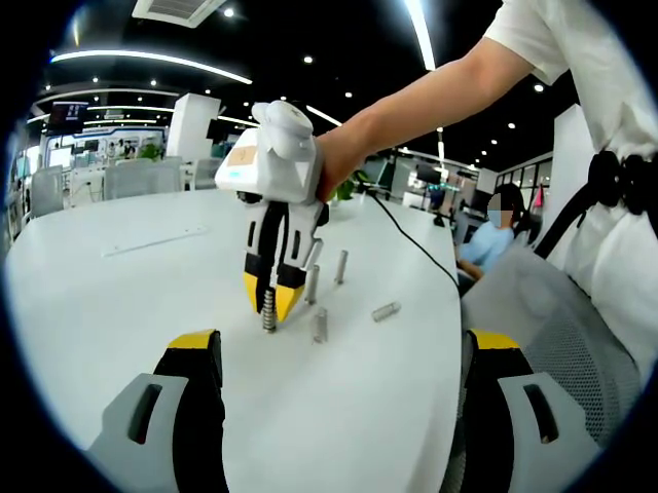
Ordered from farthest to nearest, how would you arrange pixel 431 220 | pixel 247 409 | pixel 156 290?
pixel 431 220, pixel 156 290, pixel 247 409

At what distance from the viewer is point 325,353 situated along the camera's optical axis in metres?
0.212

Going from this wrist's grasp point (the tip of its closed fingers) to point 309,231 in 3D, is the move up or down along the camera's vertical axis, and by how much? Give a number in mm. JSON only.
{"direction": "up", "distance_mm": 66}

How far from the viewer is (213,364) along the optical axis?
67 millimetres

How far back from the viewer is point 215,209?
65.6 centimetres

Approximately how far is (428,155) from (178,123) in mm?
6922

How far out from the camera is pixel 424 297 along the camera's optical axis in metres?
0.370

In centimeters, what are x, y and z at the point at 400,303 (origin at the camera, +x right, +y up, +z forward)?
(10.1, -10.4, 34.0)

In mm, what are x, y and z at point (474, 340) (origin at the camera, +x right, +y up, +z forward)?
(65, -48, 82)

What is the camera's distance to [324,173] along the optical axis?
197mm

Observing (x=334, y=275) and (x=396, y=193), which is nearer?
(x=334, y=275)

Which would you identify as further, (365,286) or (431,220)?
(431,220)

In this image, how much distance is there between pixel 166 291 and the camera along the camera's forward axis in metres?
0.228

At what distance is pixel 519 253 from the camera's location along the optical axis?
284 millimetres

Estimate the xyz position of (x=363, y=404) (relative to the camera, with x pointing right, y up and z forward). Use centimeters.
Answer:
(2.2, -14.9, 15.6)

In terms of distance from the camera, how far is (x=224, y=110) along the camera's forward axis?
4.779 metres

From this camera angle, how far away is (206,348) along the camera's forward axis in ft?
0.230

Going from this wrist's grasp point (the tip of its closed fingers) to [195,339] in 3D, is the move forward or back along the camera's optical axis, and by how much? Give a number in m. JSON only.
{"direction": "back", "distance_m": 0.040}

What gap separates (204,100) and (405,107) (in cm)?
631.4

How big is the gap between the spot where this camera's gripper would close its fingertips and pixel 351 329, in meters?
0.155

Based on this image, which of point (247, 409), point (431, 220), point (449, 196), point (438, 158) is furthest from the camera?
point (438, 158)

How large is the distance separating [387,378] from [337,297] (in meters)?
0.157

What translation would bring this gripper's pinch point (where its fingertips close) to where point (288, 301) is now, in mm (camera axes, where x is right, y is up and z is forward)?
(-52, 0, 83)

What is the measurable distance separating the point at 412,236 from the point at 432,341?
0.594m

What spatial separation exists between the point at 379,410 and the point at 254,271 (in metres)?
0.182

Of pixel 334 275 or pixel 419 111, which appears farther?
pixel 334 275

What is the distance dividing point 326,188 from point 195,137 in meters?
6.027
